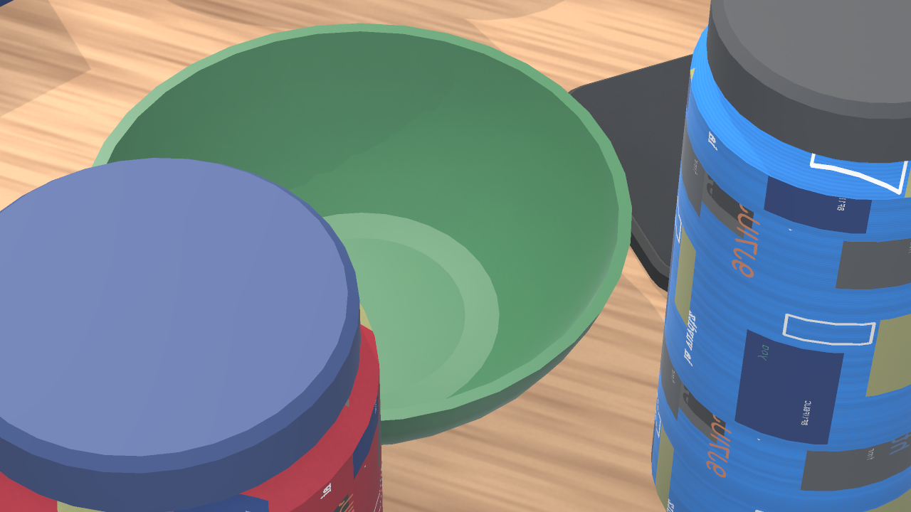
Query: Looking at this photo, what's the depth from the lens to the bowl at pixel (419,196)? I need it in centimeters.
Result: Roughly 62.5 cm from the viewpoint.
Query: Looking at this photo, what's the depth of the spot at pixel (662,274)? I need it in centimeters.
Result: Roughly 61.0 cm from the viewpoint.
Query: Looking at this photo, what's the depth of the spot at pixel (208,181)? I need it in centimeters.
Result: Roughly 46.2 cm from the viewpoint.
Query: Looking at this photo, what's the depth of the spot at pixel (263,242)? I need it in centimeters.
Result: Roughly 45.2 cm from the viewpoint.
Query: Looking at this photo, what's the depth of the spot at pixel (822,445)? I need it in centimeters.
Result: Roughly 51.5 cm from the viewpoint.
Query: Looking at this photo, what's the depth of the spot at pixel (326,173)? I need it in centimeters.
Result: Roughly 62.6 cm from the viewpoint.
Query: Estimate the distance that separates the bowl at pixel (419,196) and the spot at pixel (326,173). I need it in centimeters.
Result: My estimate is 2.4 cm.
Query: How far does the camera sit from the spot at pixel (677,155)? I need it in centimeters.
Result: Around 63.5 cm.
